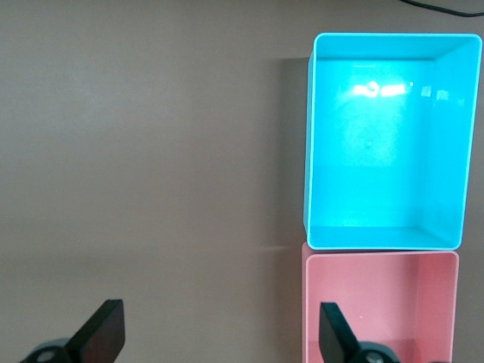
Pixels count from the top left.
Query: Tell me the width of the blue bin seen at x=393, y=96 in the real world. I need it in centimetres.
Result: about 24.6 cm
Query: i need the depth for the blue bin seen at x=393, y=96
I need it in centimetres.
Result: about 58.4 cm
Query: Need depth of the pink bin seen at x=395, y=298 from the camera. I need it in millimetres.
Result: about 633 mm
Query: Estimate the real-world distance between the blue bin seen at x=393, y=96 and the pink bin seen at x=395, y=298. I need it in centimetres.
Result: about 37.6 cm
